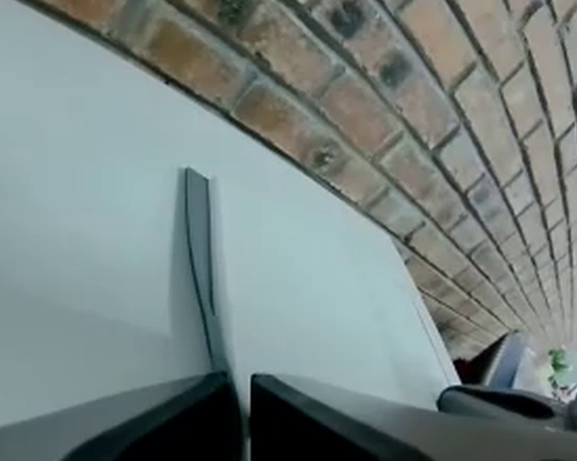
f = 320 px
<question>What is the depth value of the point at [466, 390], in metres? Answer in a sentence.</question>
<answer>The point at [466, 390] is at a depth of 0.247 m.</answer>
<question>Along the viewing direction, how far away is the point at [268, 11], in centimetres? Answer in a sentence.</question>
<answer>From the viewpoint of this photo, the point at [268, 11] is 24.2 cm away.</answer>
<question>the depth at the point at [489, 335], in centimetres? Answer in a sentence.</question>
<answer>The range from the camera to the point at [489, 335] is 115.9 cm.</answer>
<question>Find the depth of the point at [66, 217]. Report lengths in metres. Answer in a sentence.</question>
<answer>From the lens, the point at [66, 217] is about 0.108 m away.</answer>
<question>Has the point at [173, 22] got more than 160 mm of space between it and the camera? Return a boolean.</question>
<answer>true</answer>
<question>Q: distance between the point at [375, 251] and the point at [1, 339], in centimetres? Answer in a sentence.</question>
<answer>As the crow flies, the point at [375, 251] to the point at [1, 339] is 37.9 cm.</answer>
